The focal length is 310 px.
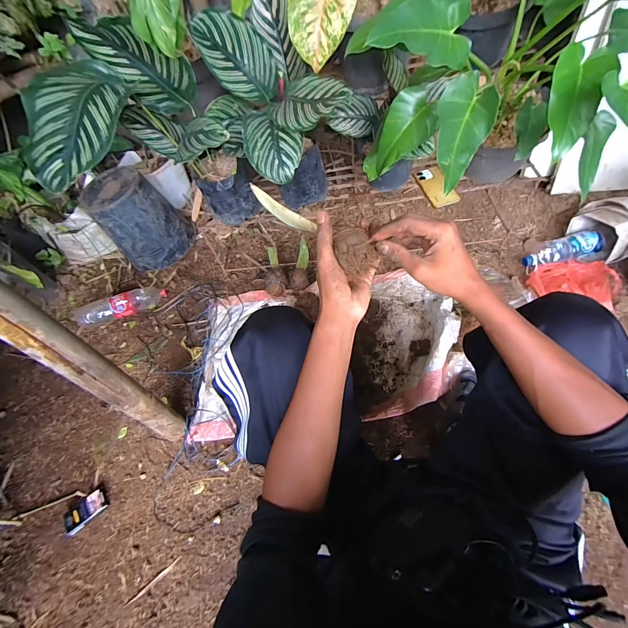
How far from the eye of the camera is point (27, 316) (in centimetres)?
45.8

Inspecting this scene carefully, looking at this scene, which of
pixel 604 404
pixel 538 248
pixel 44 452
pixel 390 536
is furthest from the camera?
pixel 538 248

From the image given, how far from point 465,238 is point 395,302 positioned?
445 mm

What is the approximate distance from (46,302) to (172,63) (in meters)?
1.19

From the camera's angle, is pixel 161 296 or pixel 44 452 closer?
pixel 44 452

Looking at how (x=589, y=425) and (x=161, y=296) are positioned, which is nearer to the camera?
(x=589, y=425)

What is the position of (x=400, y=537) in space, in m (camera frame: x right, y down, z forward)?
(0.111, 0.289, 0.394)

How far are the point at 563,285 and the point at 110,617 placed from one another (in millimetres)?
1462

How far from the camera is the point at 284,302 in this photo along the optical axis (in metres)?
1.11

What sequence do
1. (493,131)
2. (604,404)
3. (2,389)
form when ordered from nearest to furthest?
(604,404) < (493,131) < (2,389)

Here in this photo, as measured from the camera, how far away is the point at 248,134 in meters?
0.69

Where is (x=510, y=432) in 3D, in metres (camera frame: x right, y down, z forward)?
(0.259, 0.155, 0.402)

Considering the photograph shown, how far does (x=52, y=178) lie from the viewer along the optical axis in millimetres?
538

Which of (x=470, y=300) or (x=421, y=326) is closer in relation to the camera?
(x=470, y=300)

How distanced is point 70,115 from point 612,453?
0.91 meters

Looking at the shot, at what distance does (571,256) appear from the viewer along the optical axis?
3.284 feet

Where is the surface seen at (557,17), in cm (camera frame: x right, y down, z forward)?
(46.1, -56.1, 57.9)

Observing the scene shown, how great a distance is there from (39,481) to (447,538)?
1060mm

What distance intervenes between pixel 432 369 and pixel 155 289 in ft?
3.58

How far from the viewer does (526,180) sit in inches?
48.97

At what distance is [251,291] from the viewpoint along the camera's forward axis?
117.1cm

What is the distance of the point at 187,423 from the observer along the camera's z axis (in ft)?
2.86

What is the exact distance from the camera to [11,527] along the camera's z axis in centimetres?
80.2
